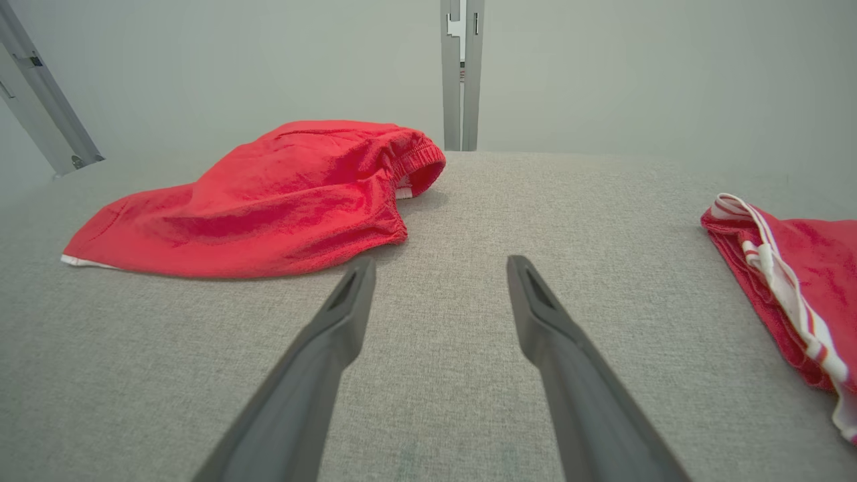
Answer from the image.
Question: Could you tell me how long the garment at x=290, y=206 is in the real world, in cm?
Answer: 31.0 centimetres

